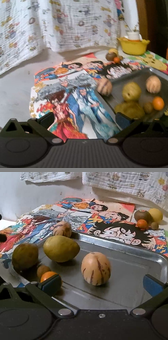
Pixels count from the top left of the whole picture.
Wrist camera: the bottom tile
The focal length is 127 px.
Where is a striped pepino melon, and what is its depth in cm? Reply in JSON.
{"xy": [96, 268], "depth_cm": 18.4}
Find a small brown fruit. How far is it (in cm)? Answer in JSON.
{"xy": [43, 270], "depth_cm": 19.6}
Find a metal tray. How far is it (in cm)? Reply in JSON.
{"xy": [134, 250], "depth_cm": 28.1}
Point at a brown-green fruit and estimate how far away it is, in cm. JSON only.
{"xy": [25, 256], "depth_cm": 19.8}
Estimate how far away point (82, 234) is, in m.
0.329
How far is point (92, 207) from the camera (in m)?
0.544
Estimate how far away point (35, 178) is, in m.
0.633
